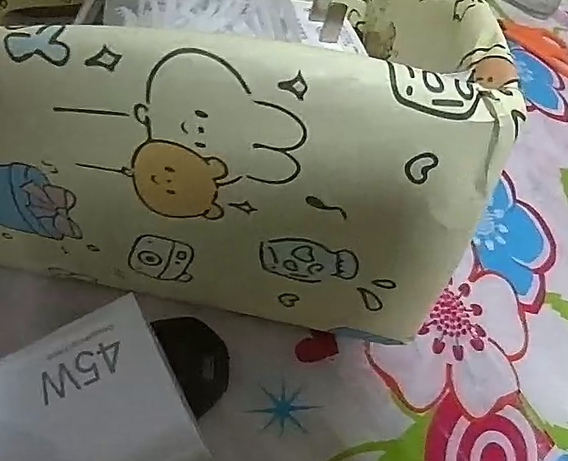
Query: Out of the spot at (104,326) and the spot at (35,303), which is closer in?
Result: spot at (104,326)
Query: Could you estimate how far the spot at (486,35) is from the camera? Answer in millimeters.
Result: 101
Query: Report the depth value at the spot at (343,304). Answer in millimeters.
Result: 135
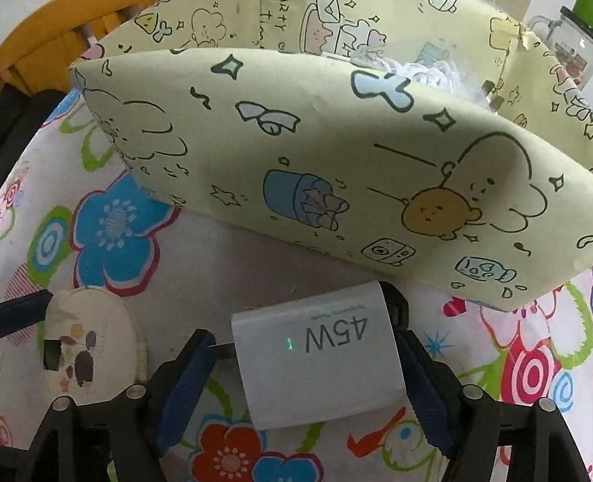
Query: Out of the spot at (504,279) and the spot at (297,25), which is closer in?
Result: spot at (504,279)
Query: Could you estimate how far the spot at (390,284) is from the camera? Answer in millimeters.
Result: 125
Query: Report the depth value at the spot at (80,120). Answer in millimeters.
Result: 196
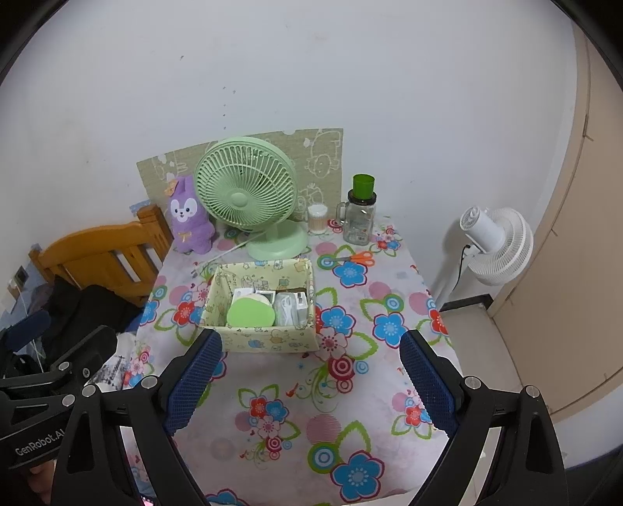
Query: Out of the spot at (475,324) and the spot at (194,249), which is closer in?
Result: spot at (194,249)
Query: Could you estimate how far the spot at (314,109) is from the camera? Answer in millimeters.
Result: 508
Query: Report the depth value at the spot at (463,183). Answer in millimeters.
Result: 682
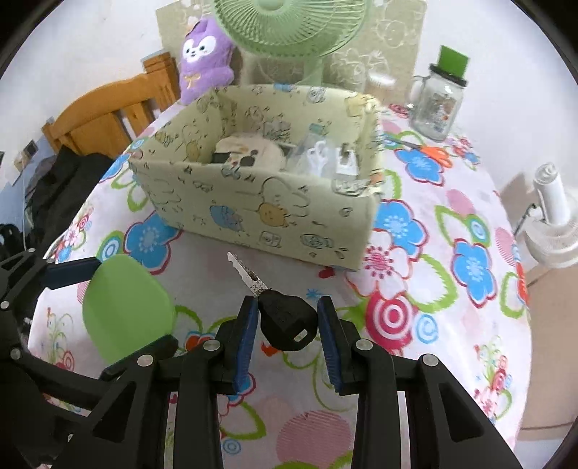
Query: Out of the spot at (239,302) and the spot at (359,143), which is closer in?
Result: spot at (239,302)
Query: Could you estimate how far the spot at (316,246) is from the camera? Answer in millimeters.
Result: 162
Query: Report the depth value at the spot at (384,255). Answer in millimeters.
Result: 200
